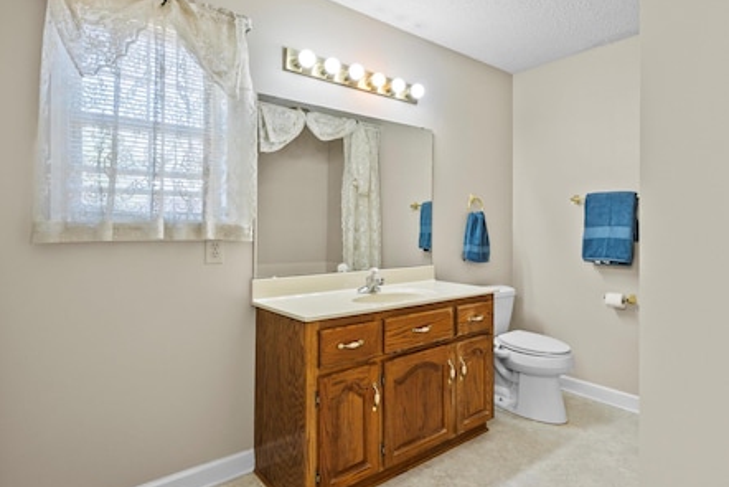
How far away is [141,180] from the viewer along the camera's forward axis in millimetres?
1879

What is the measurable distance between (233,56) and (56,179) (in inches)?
34.1

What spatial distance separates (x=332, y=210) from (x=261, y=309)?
659 mm

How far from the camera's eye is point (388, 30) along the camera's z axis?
2603 mm

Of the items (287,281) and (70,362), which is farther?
(287,281)

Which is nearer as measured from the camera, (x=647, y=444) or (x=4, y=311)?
(x=647, y=444)

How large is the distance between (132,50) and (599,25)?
8.36 ft

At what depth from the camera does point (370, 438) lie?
2.00 m

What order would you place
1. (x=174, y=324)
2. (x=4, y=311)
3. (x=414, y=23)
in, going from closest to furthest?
(x=4, y=311) → (x=174, y=324) → (x=414, y=23)

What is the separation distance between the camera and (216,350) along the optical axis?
6.96ft

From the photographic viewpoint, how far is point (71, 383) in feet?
6.02

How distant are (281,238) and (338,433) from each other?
3.18 ft

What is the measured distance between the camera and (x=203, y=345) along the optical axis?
2085 millimetres

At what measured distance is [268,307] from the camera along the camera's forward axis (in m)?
2.07

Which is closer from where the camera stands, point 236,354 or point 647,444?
point 647,444

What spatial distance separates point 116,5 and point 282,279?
1367mm

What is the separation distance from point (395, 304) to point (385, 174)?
95cm

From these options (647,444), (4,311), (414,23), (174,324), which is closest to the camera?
(647,444)

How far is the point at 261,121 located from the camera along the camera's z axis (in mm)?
2201

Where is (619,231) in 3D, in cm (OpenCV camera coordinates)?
(165, -8, 266)

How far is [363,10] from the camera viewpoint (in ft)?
8.02

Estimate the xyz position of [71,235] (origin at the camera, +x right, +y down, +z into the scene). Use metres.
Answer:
(-1.09, -0.04, 1.77)

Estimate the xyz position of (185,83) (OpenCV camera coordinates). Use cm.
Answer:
(-77, -71, 195)
